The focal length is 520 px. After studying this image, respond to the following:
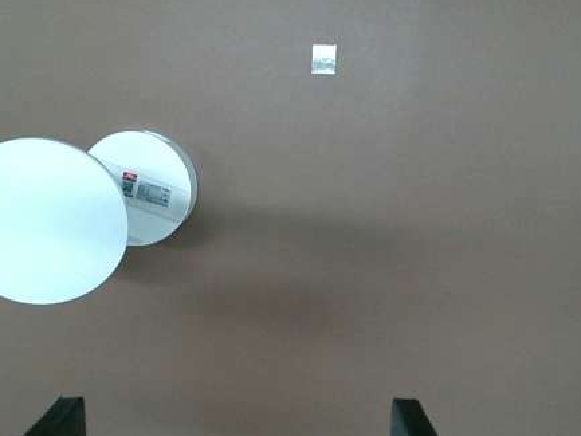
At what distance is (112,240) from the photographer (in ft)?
1.171

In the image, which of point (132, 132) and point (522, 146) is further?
point (522, 146)

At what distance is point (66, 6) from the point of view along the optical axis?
517mm

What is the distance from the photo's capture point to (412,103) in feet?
1.768

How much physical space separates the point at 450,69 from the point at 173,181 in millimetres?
303

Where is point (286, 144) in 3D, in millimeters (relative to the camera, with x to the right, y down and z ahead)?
(-5, -77, 546)

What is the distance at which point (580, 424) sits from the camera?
23.97 inches

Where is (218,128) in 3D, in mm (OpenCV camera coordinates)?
(-76, -94, 543)

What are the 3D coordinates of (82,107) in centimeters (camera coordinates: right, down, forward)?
(-21.9, -11.6, 53.7)

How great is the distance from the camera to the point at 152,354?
1.938 ft

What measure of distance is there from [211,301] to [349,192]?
0.194 metres

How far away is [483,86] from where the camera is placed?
0.536 metres

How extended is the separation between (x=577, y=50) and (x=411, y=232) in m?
0.247

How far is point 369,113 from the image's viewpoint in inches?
21.28

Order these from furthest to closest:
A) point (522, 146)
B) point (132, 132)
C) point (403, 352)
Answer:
point (403, 352)
point (522, 146)
point (132, 132)

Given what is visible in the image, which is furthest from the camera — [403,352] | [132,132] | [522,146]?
[403,352]

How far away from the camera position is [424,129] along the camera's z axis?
54.4 cm

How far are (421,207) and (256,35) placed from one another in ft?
0.815

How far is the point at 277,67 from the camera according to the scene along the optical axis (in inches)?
20.91

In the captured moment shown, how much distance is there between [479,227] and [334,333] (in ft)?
0.641

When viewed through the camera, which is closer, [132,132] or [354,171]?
[132,132]

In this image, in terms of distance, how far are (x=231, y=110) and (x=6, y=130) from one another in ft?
0.798
